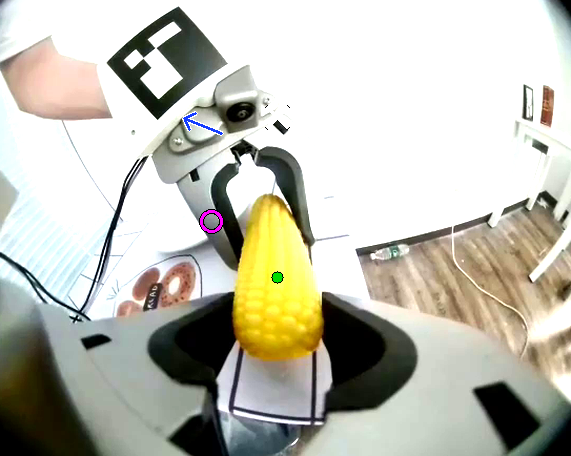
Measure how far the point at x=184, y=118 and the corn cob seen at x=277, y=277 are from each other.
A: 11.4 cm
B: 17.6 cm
A
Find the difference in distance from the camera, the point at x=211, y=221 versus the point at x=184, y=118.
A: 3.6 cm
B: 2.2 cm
A
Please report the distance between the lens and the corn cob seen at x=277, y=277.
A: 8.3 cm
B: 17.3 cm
A
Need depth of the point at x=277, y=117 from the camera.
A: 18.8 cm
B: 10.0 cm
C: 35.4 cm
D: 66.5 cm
B
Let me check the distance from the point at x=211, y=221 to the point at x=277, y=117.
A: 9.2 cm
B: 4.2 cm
A
